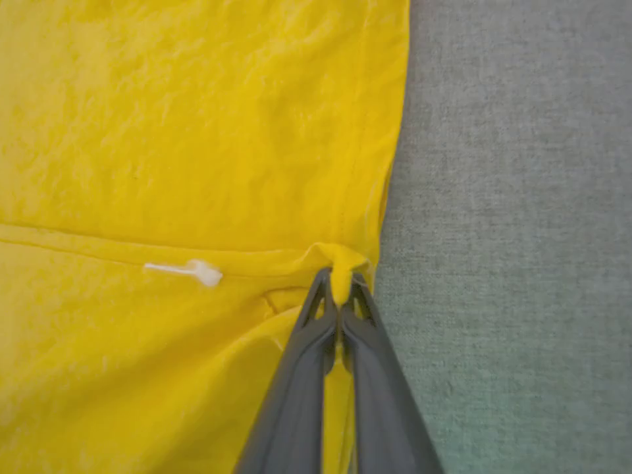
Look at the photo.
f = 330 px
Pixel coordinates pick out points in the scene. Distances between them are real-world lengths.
Next, the distance between the spot at pixel x=284, y=318 and the spot at pixel x=2, y=366. -> About 11 cm
Can you tell how far the spot at pixel x=438, y=289 is from the camera? -> About 10 cm
I need to know if the spot at pixel x=2, y=366 is closer than 27 cm to the camera. -> Yes
Estimate the true distance between the spot at pixel x=438, y=289 and the spot at pixel x=222, y=451. -> About 9 cm
what depth is the spot at pixel x=299, y=291 at -> About 11 cm
